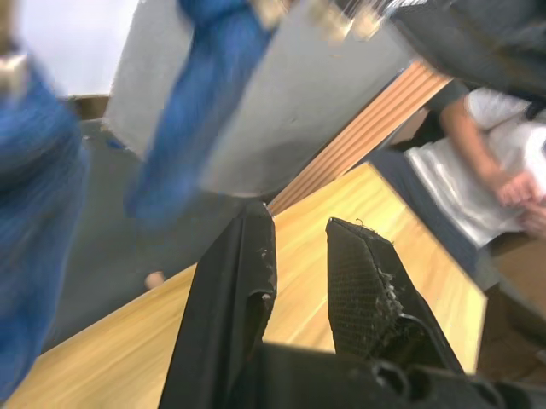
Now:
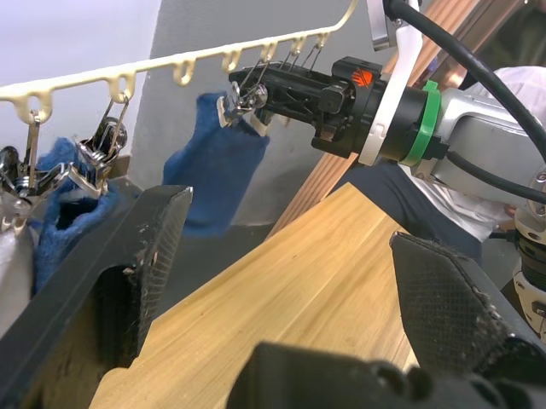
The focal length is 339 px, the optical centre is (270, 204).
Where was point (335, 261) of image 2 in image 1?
hidden
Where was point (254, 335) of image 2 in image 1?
hidden
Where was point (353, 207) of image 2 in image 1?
[372, 192]
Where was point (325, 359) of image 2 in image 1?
on the gripper
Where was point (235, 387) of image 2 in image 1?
on the gripper
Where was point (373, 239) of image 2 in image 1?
[392, 233]
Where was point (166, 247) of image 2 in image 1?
on the gripper
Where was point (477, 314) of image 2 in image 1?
on the gripper
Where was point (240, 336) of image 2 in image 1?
hidden
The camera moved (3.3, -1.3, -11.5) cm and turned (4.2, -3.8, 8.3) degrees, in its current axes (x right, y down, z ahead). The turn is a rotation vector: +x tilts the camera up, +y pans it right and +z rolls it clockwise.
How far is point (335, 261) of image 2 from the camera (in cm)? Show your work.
Match in image 1: hidden, so can't triangulate
Estimated depth ≈ 49.4 cm
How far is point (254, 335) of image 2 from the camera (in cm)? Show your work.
Match in image 1: hidden, so can't triangulate
Estimated depth ≈ 38.1 cm
